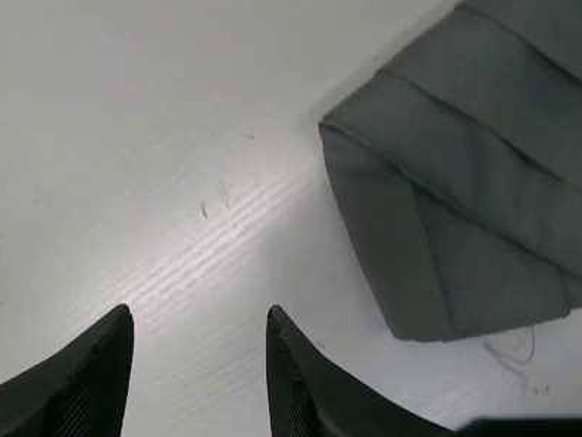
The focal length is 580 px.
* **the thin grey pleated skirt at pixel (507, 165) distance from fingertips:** 211 millimetres
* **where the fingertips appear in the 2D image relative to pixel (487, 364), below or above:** above
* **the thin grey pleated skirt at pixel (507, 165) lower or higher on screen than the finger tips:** higher
